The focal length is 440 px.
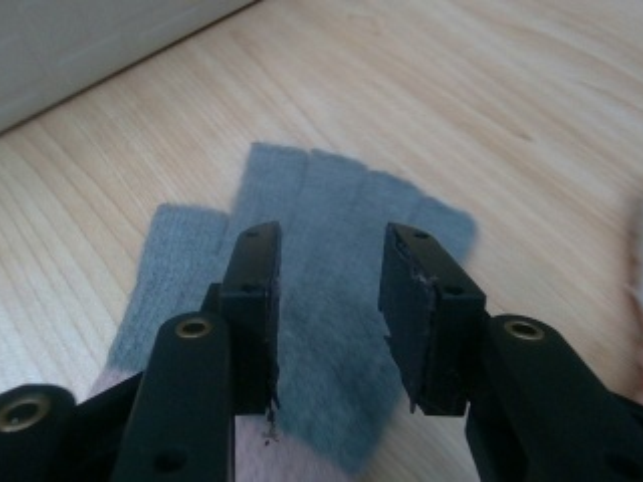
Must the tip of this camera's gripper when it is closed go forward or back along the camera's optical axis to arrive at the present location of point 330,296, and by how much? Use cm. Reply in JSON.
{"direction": "forward", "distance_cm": 3.9}

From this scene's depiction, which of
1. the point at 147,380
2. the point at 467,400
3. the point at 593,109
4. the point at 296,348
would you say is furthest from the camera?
the point at 593,109

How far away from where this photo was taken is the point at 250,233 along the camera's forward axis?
0.099 m

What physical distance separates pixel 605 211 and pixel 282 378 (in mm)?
144

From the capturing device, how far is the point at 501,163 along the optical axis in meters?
0.191

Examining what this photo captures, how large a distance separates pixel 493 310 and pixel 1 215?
0.636 feet

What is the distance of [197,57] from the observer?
0.213 metres

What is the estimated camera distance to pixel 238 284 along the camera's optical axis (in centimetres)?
7.7

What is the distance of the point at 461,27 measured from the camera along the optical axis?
0.231 metres

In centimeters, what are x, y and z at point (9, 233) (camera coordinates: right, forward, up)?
(-12.4, 16.3, 0.3)

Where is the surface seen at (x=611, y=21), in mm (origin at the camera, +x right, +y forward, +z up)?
(151, 238, 115)

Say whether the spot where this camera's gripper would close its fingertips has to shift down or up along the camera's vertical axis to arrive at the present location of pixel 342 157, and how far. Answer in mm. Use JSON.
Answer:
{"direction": "up", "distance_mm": 42}

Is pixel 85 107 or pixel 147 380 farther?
pixel 85 107

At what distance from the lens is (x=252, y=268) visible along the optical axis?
8.2cm

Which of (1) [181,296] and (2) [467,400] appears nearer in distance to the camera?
(2) [467,400]

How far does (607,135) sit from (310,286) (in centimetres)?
15.2

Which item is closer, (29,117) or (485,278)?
(485,278)

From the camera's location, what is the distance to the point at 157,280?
0.509 feet

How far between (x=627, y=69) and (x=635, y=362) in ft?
0.485

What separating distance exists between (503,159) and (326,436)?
13.4cm

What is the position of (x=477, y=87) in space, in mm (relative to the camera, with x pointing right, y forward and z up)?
(73, 211, 73)

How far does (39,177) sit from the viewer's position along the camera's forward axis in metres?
0.176

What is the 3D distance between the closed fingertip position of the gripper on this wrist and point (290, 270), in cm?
4.6

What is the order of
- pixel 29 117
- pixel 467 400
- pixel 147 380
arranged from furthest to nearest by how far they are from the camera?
pixel 29 117 → pixel 467 400 → pixel 147 380

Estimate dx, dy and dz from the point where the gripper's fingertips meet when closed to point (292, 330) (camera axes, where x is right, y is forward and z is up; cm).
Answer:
(-1.0, 3.1, -2.3)

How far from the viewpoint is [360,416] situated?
0.457 ft

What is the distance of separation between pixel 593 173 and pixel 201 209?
0.536ft
